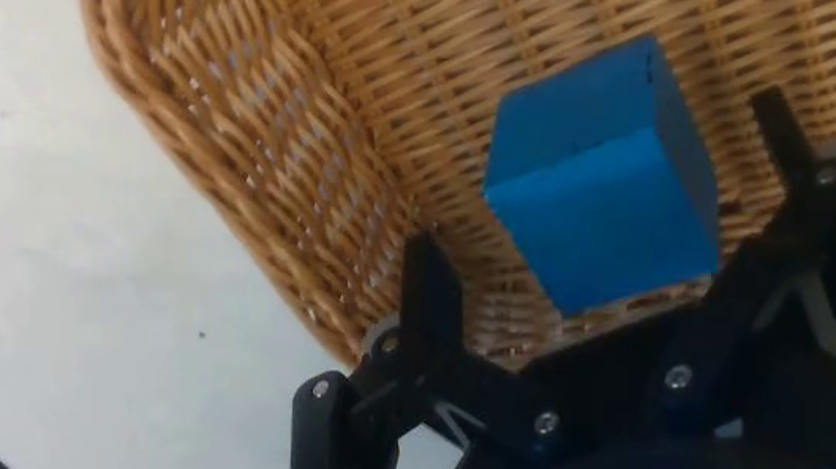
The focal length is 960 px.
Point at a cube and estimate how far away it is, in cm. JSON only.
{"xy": [607, 177], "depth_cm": 24.6}
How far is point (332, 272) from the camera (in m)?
0.303
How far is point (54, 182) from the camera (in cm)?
36.2
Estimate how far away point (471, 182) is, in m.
0.317
